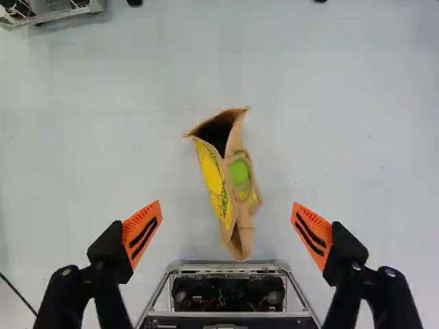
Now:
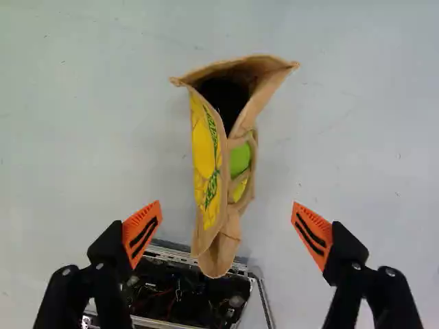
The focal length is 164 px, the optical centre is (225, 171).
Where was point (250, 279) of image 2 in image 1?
[281, 275]
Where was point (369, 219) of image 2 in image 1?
[368, 196]
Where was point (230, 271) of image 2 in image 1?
[260, 271]
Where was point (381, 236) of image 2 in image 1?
[387, 208]
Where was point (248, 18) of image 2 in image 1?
[219, 83]
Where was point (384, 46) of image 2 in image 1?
[319, 68]
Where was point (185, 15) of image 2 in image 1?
[179, 94]
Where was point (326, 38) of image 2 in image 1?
[274, 77]
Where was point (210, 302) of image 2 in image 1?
[250, 303]
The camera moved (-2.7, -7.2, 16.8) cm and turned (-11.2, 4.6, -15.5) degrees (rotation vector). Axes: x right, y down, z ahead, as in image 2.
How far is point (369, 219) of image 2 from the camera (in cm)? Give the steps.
In image 1: (368, 196)
Lens distortion: small
Corrected for the turn = (368, 196) rotated by (11.2, -4.6, 15.5) degrees = (336, 196)
Parallax in x = 336 - 369 = -33 px
Pixels from centre = 336 - 225 = 111 px
Depth = (focal length × move right - pixels from centre × move ahead) / parallax = (164 × (-2.7) - 111 × 16.8) / (-33) = (-442.8 - 1864.8) / (-33) = -2307.6 / (-33) = 69.9 cm
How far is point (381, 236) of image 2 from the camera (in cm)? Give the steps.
In image 1: (387, 208)
Lens distortion: small
Corrected for the turn = (387, 208) rotated by (11.2, -4.6, 15.5) degrees = (347, 210)
Parallax in x = 347 - 381 = -34 px
Pixels from centre = 347 - 225 = 122 px
Depth = (focal length × move right - pixels from centre × move ahead) / parallax = (164 × (-2.7) - 122 × 16.8) / (-34) = (-442.8 - 2049.6) / (-34) = -2492.4 / (-34) = 73.3 cm
